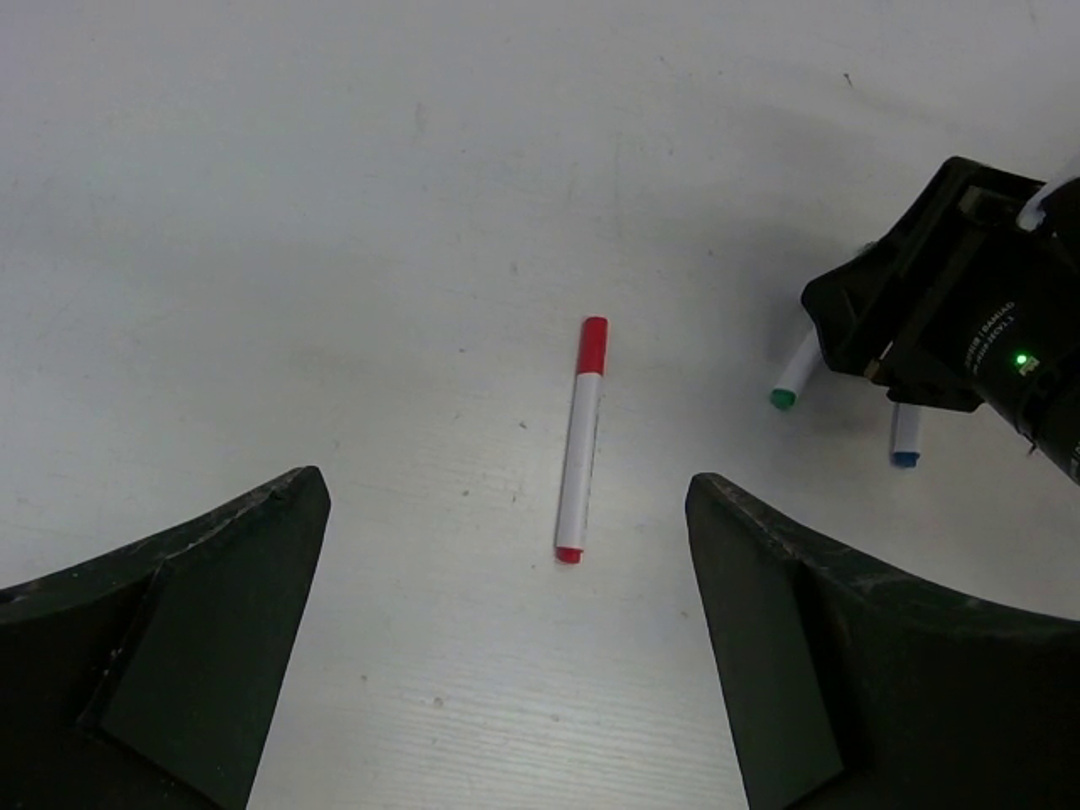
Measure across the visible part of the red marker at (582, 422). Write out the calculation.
Real span ≈ 12.4 cm
Edge pixels: (566, 563), (595, 316)
Span in the image = √((595 - 566)² + (563 - 316)²) = 249 px
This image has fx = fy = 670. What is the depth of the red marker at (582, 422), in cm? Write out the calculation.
Depth = focal length × real span / span in the image = 670 × 12.4 / 249 = 33.4 cm
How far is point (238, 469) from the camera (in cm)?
29.5
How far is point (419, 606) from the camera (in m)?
0.299
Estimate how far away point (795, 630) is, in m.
0.090
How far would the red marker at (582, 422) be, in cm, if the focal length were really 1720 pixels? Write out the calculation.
Depth = focal length × real span / span in the image = 1720 × 12.4 / 249 = 85.7 cm
